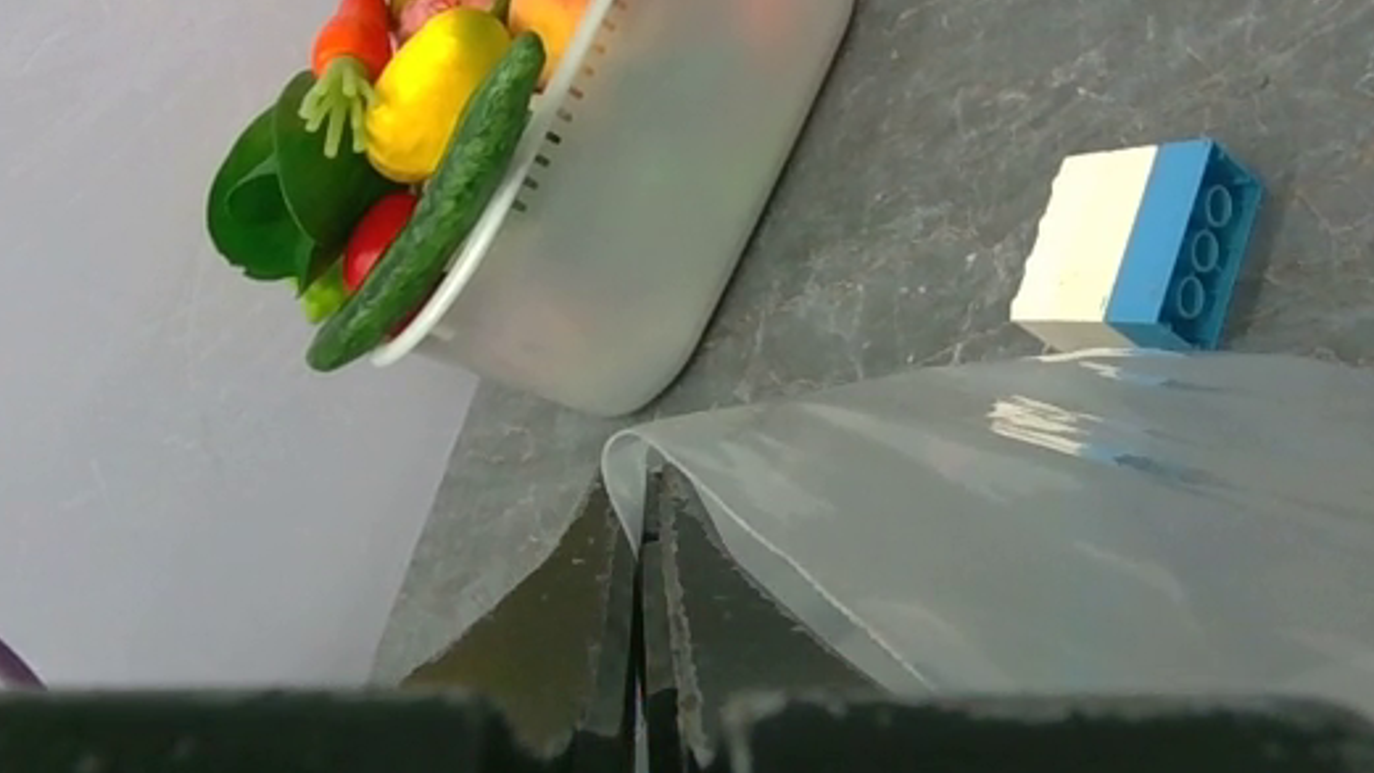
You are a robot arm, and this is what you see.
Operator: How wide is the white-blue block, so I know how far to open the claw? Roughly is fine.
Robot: 0.07 m, roughly.
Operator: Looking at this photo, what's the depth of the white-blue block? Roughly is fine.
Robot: Roughly 0.36 m.
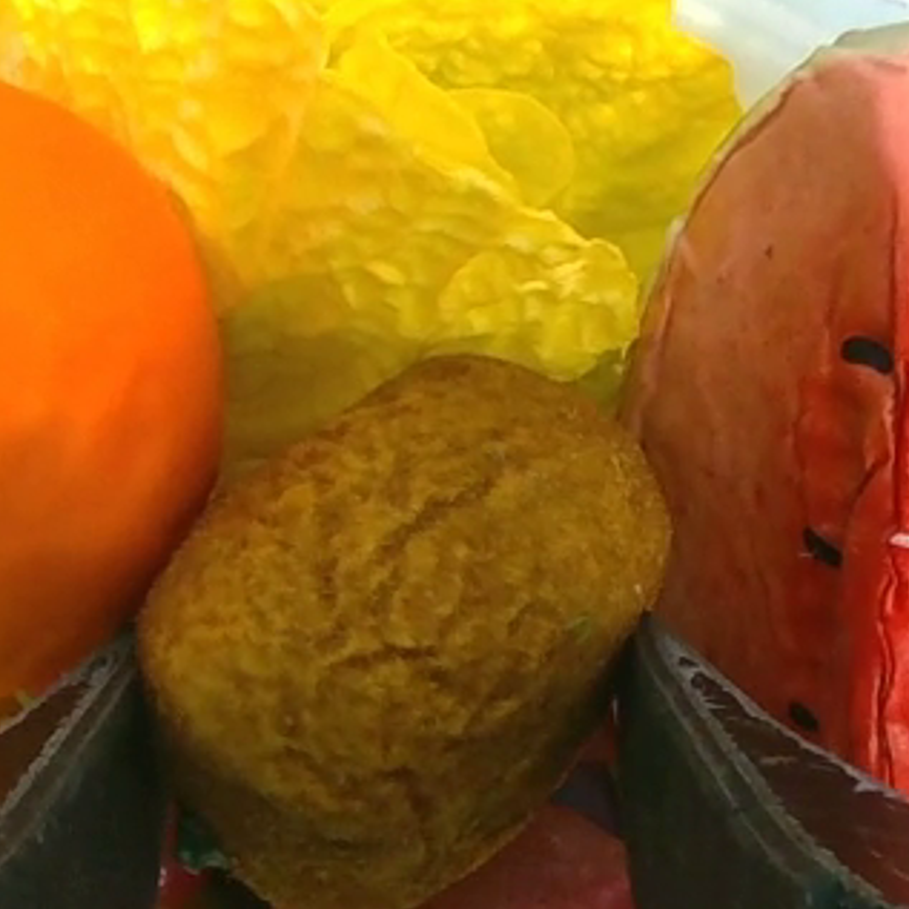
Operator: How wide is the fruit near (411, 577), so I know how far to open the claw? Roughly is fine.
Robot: 0.06 m, roughly.
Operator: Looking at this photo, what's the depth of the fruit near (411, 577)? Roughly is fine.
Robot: Roughly 0.12 m.
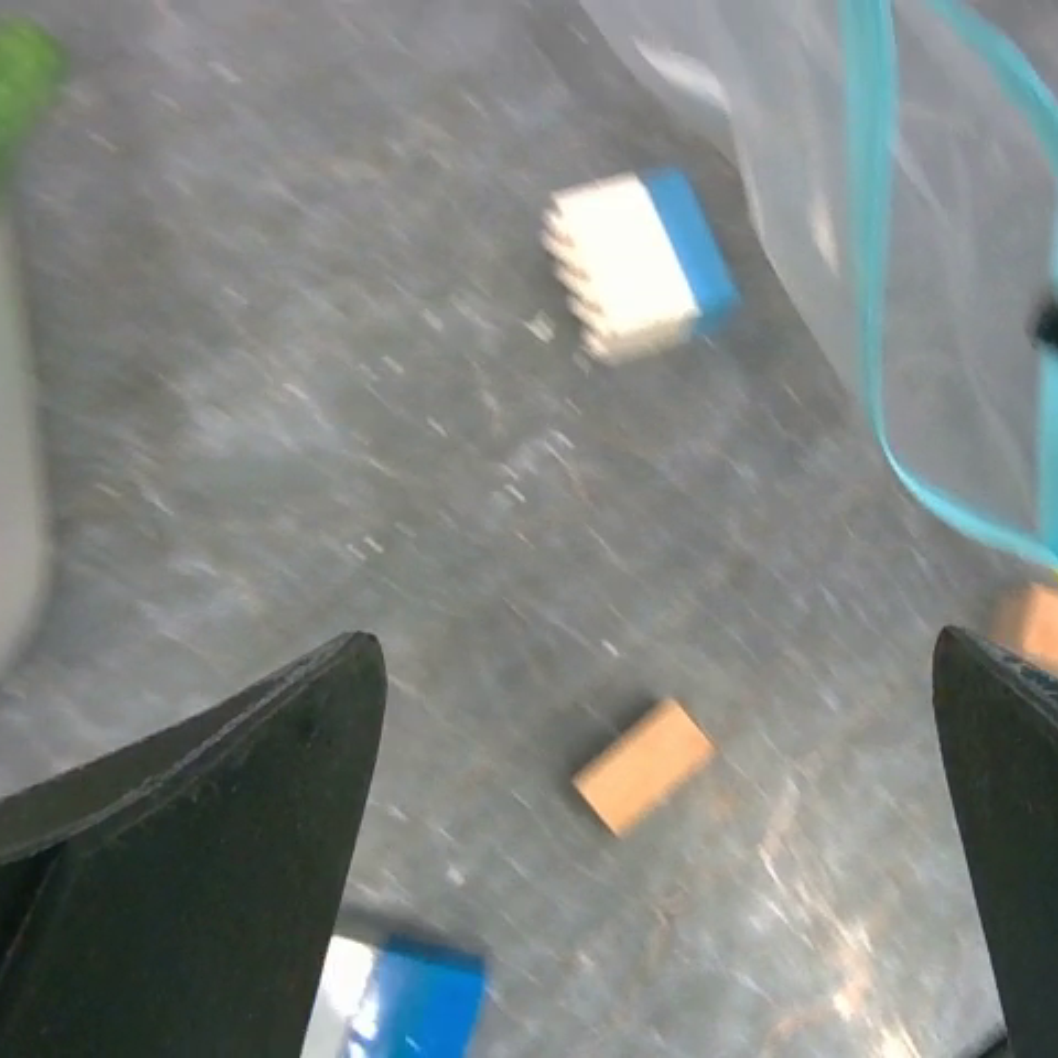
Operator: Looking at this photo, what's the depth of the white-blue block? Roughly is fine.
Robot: Roughly 0.40 m.
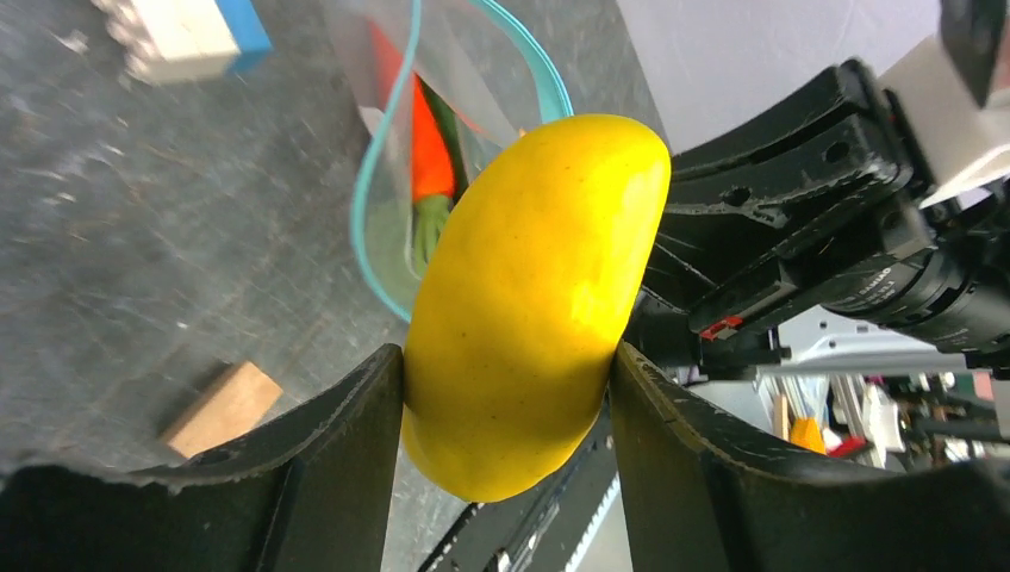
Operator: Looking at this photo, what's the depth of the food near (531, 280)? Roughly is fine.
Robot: Roughly 0.12 m.
